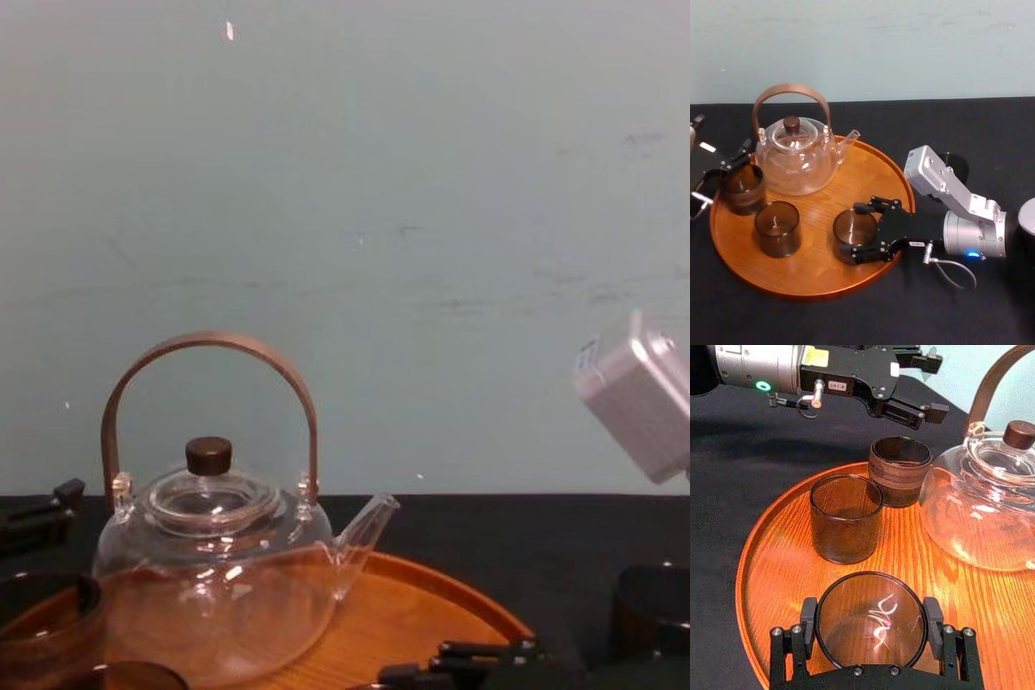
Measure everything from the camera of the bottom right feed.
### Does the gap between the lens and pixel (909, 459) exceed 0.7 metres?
no

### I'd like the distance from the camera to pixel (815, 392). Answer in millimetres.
I'd say 276 millimetres.

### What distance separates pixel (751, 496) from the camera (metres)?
It's roughly 0.338 metres from the lens.

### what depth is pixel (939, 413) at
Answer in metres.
Pixel (939, 413) sits about 0.280 metres away.

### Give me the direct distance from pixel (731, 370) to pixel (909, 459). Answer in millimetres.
Roughly 210 millimetres in a straight line.

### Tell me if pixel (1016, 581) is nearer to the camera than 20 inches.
yes

